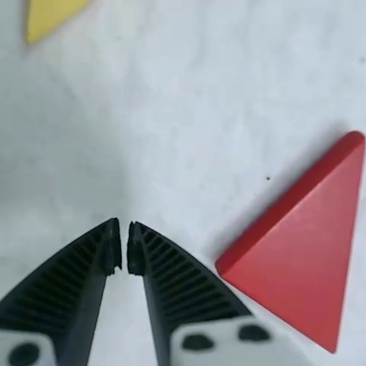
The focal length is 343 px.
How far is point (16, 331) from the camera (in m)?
0.079
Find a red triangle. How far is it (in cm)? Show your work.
Pixel: (306, 267)
Edges: (247, 227), (352, 243)
Apparent span = sqrt((352 - 247)^2 + (243 - 227)^2) = 106 px
Physical span: about 3.6 cm
Depth = focal length * physical span / apparent span = 343 * 3.6 / 106 = 11.6 cm
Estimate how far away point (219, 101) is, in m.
0.108
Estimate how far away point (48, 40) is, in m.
0.103
